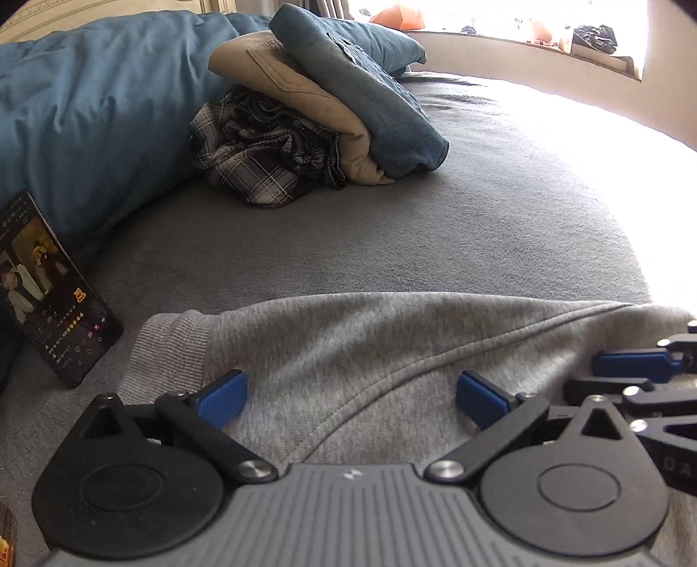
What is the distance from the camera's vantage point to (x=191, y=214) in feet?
1.019

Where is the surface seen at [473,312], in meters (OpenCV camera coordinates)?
(0.064, 0.008, 0.164)

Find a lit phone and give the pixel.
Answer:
(48,292)

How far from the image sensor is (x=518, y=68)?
106.7 cm

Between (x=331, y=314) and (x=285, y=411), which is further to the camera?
(x=331, y=314)

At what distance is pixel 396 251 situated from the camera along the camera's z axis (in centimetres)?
23.6

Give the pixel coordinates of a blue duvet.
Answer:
[87, 122]

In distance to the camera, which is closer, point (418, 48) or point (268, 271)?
point (268, 271)

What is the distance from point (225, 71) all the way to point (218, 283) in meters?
0.219

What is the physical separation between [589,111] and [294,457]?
35.71 inches

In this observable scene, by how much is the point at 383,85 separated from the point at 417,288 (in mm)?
205

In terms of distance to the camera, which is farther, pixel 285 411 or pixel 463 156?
pixel 463 156

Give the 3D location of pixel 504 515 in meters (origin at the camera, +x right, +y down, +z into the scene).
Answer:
(0.027, 0.039, 0.044)

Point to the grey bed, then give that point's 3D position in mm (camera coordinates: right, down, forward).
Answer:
[392,227], at (33, -56, 257)

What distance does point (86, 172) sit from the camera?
213mm

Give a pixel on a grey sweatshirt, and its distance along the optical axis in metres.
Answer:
(349,349), 0.154 metres

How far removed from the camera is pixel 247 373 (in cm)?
14.8

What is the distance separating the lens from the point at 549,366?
140 millimetres

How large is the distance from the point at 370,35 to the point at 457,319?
673 mm

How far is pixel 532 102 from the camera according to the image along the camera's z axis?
536 millimetres

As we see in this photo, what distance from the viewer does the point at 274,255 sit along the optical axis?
0.809ft

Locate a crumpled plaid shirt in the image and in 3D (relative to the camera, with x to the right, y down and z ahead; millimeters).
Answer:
(257, 157), at (-91, -135, 286)
